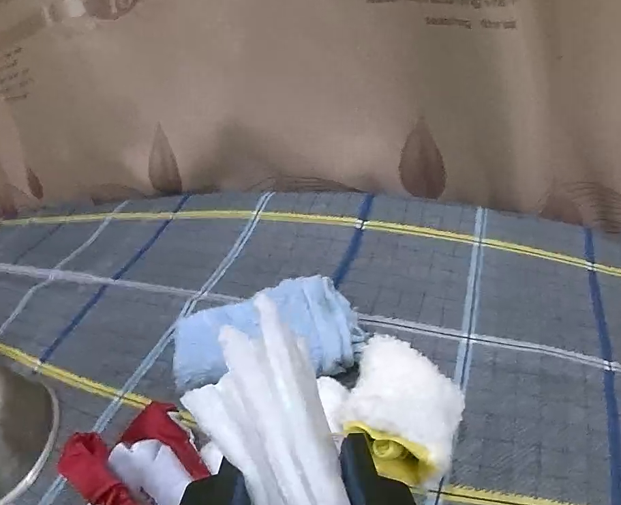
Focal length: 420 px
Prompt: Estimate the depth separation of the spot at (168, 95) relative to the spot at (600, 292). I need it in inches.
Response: 5 inches

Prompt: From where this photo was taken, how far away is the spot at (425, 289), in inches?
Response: 12 inches

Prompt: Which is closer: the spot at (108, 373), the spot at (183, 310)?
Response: the spot at (108, 373)

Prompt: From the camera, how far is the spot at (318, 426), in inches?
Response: 4 inches

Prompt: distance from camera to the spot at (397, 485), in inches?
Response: 3 inches

